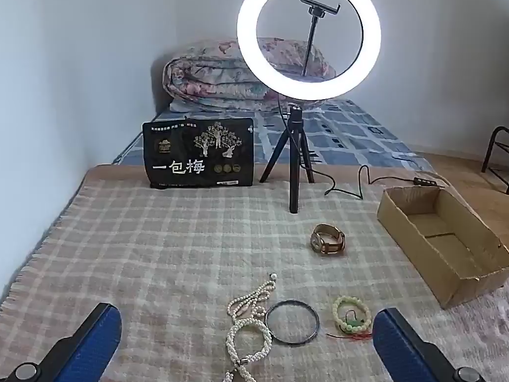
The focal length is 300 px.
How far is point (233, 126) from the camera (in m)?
0.606
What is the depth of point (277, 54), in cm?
110.9
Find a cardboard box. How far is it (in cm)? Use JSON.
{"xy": [457, 254], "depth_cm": 46.4}
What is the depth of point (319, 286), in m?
0.419
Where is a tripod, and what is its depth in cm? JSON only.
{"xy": [295, 127], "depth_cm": 56.8}
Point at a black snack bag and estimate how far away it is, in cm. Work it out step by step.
Location: (186, 151)
Endpoints: (143, 154), (253, 151)
Span in the image = sqrt((253 - 143)^2 + (154 - 151)^2) = 110 px
Real span: about 23.4 cm
Depth = focal length * real span / span in the image = 300 * 23.4 / 110 = 63.8 cm
